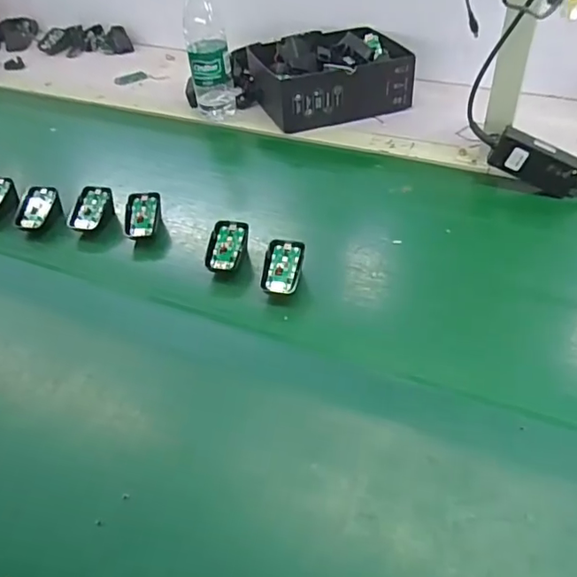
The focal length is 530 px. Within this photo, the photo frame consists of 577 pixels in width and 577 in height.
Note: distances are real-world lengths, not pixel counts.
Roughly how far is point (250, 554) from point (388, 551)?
107mm

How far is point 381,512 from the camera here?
1.412ft

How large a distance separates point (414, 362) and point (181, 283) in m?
0.298

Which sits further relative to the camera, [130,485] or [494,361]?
[494,361]

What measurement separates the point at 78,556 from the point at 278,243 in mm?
367

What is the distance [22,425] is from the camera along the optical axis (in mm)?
524

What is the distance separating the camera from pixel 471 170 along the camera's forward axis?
31.17 inches

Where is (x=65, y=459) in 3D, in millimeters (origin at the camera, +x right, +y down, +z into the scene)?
(-202, 155, 493)

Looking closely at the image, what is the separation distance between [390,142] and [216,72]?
0.311 m

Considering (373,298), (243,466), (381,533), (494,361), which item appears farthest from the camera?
(373,298)

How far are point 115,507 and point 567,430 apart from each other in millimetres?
398

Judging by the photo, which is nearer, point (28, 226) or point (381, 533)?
point (381, 533)

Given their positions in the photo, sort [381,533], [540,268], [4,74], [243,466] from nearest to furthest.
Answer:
[381,533] < [243,466] < [540,268] < [4,74]

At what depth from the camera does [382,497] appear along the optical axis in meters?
0.440

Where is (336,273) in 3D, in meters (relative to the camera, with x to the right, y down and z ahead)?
(0.059, -0.019, 0.648)

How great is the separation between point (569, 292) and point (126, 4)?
1.190 m

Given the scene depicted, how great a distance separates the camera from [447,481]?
1.456ft

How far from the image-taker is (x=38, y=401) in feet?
1.766

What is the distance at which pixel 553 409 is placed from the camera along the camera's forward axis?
485mm

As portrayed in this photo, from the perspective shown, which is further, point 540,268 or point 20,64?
point 20,64

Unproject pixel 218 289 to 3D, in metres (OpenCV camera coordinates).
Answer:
(-0.085, 0.002, 0.651)

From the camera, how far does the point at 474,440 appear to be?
1.542ft

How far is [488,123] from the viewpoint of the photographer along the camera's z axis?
73.3 centimetres
